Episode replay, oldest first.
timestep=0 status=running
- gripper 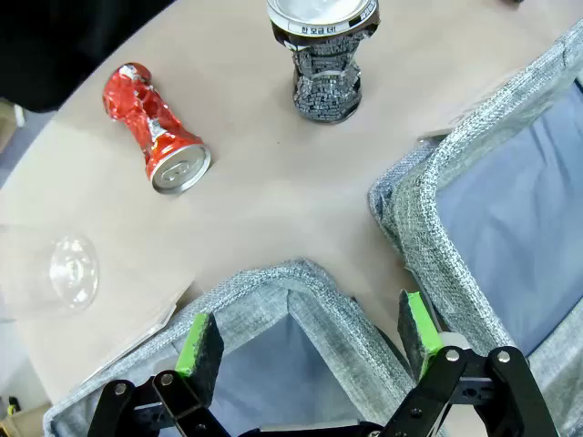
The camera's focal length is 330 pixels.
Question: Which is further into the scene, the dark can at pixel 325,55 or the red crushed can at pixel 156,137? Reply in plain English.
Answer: The red crushed can is farther.

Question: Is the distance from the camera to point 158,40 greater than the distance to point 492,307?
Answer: yep

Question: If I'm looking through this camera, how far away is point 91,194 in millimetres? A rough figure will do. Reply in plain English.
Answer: 289 mm.

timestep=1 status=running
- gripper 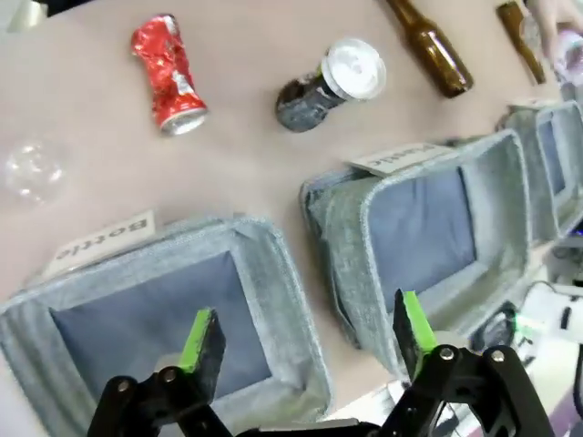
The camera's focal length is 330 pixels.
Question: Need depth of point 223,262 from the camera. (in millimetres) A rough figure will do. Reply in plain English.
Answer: Its depth is about 331 mm.

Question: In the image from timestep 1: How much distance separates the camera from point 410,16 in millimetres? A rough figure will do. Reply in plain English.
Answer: 385 mm.

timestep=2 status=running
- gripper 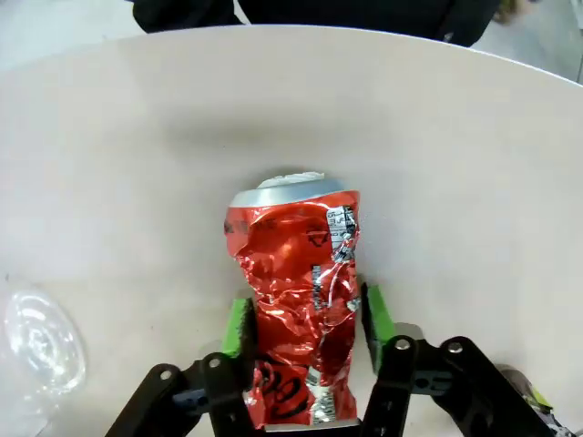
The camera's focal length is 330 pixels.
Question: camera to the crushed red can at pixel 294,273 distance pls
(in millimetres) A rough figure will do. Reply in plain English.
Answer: It's about 117 mm away.

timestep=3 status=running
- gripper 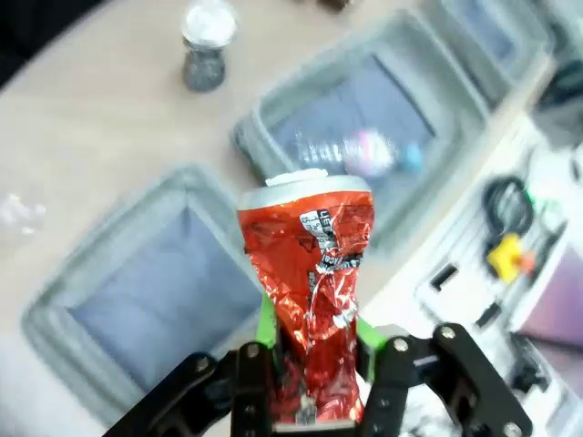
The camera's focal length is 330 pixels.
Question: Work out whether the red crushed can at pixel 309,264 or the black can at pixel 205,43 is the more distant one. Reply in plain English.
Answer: That's the black can.

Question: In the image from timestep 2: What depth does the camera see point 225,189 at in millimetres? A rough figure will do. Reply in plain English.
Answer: Roughly 155 mm.

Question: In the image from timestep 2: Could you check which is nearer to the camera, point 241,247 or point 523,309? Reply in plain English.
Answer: Point 241,247.

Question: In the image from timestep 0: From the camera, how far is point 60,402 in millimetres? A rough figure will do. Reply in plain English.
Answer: The camera is 183 mm from point 60,402.

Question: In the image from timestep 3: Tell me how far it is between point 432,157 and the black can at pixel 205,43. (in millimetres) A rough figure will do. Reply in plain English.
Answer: Best guess: 343 mm.

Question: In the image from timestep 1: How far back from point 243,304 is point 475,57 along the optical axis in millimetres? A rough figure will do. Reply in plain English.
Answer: Close to 132 mm.

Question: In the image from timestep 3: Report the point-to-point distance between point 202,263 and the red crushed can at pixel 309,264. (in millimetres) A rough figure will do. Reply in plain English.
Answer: Somewhere around 282 mm.

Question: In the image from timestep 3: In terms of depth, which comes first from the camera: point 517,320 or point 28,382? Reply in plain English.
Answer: Point 28,382 is in front.

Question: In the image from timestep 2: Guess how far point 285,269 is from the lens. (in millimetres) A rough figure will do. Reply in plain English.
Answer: Roughly 118 mm from the viewpoint.

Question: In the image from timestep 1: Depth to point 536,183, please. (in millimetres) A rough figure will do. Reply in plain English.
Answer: Estimated at 432 mm.

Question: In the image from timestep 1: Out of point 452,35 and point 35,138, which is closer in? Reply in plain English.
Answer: I'd say point 35,138.

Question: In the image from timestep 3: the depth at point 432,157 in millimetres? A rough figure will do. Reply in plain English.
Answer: About 447 mm from the camera.

